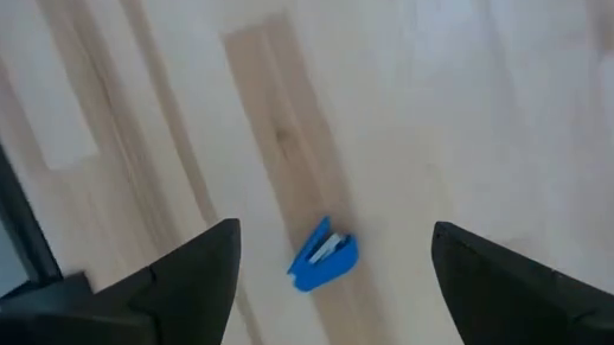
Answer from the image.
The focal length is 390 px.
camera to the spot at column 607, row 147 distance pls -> Roughly 197 millimeters from the viewpoint.
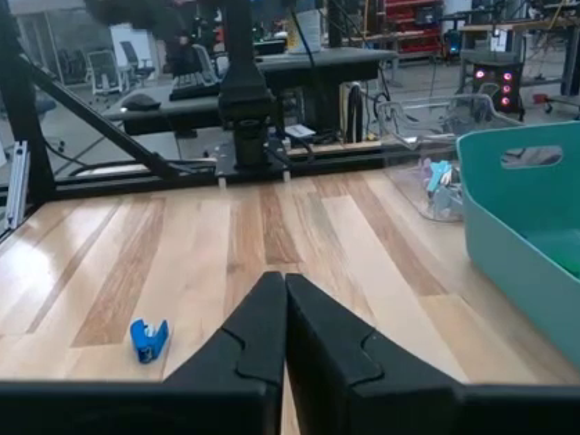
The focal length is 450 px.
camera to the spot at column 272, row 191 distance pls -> Roughly 700 millimeters from the viewpoint.
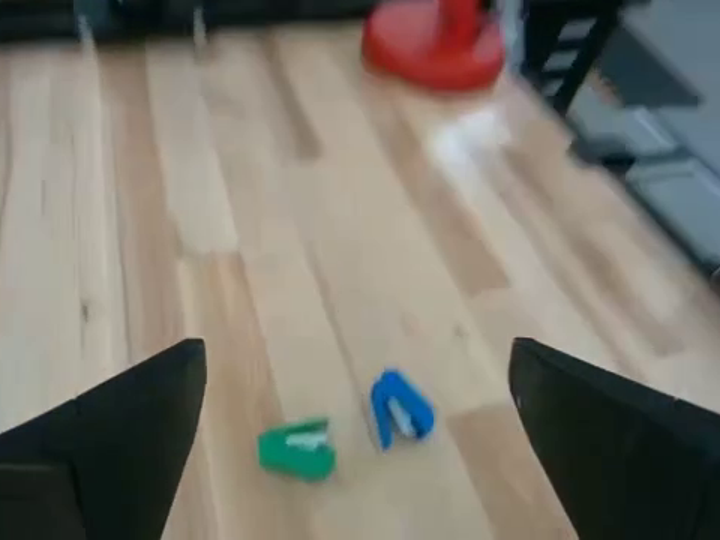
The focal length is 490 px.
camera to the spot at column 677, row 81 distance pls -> Roughly 2296 millimeters from the viewpoint.
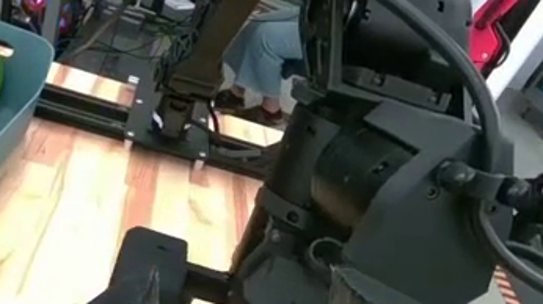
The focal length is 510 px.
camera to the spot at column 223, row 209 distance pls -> Roughly 682 millimeters from the viewpoint.
